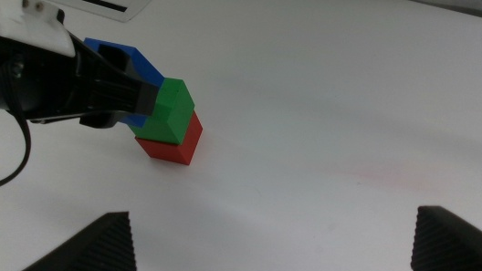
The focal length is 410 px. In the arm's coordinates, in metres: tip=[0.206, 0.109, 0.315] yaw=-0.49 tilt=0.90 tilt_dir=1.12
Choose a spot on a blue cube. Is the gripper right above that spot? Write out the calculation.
Blue cube: at (139, 62)
Going straight down, the gripper lands: below the image
Offset right in the image ≈ -0.124 m
Offset up in the image ≈ 0.207 m
Image right, in the arm's axes = (cos(yaw), sin(yaw)) = (cos(-0.49), sin(-0.49)) = (0.882, -0.471)
Image up, in the arm's axes = (-sin(yaw), cos(yaw)) = (0.471, 0.882)
Move = offset right × image right + offset up × image up = -0.124 × (0.882, -0.471) + 0.207 × (0.471, 0.882) = (-0.012, 0.241) m
New position = tip + move = (0.206, 0.109) + (-0.012, 0.241) = (0.194, 0.350) m
Length of the move = √((-0.012)² + 0.241²) = 0.241 m
Lined up (within 0.02 m)? 0.241 ≥ 0.02, so no
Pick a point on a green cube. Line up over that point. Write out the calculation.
Green cube: at (169, 110)
Going straight down, the gripper lands: below the image
Offset right in the image ≈ -0.109 m
Offset up in the image ≈ 0.189 m
Image right, in the arm's axes = (cos(yaw), sin(yaw)) = (cos(-0.49), sin(-0.49)) = (0.882, -0.471)
Image up, in the arm's axes = (-sin(yaw), cos(yaw)) = (0.471, 0.882)
Move = offset right × image right + offset up × image up = -0.109 × (0.882, -0.471) + 0.189 × (0.471, 0.882) = (-0.007, 0.218) m
New position = tip + move = (0.206, 0.109) + (-0.007, 0.218) = (0.199, 0.327) m
Length of the move = √((-0.007)² + 0.218²) = 0.218 m
Already lined up (within 0.02 m)? 0.218 ≥ 0.02, so no
